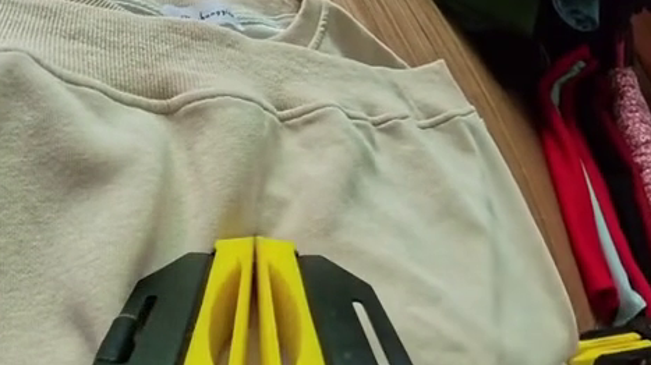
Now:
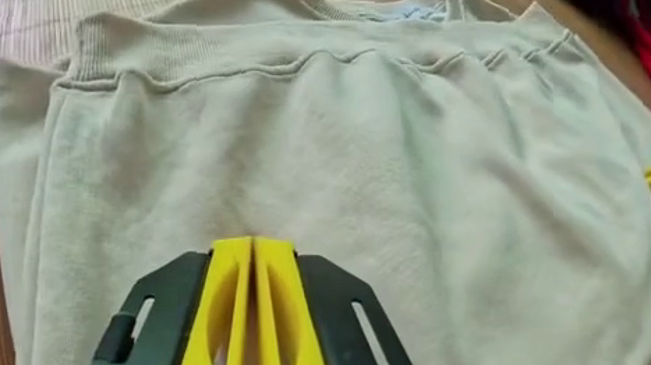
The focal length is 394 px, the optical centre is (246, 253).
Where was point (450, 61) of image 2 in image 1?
[197, 94]
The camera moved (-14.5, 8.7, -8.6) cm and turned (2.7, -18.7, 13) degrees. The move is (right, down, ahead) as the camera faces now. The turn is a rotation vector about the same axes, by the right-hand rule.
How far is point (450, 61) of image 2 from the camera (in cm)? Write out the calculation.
Match in image 1: (197, 94)
Lens distortion: too large to triangulate
Depth by eye ~ 27.2 cm
